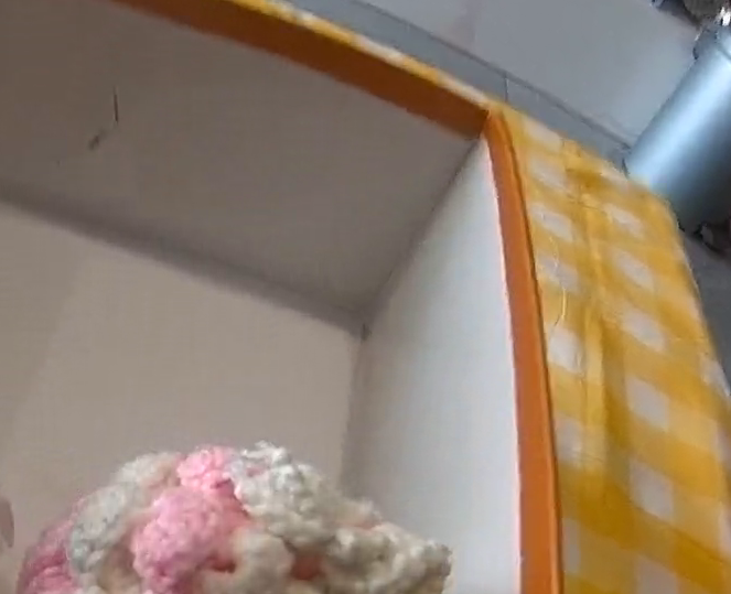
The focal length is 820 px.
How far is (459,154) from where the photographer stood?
11.13 inches

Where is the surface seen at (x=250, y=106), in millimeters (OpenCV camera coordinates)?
(-36, -64, 272)

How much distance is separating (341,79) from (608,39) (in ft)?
5.021

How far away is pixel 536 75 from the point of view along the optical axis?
5.559 ft

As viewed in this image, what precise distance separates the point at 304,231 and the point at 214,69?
0.238 ft

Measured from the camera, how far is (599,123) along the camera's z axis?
5.717ft

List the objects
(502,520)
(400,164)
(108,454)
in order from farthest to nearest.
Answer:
(400,164) > (108,454) > (502,520)

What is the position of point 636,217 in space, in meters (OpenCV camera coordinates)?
(0.182, -0.058, 0.533)

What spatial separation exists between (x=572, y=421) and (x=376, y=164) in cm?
15.0

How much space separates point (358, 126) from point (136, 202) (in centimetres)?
8.8

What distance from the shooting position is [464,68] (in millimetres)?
1637

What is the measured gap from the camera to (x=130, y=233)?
309mm

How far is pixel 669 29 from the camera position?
5.210 feet

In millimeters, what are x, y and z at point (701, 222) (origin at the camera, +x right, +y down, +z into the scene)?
(699, -181, 1617)

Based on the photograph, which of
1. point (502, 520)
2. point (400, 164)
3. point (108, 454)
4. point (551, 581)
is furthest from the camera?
point (400, 164)

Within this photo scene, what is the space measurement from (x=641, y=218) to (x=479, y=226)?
0.318m

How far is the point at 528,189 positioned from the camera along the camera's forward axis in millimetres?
482

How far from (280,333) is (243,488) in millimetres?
192

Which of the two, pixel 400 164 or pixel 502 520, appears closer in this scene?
pixel 502 520

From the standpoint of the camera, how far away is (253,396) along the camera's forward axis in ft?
0.930

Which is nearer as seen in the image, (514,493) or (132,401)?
(514,493)

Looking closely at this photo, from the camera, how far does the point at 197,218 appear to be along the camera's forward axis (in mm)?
304

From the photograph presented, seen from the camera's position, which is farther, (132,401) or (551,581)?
(132,401)
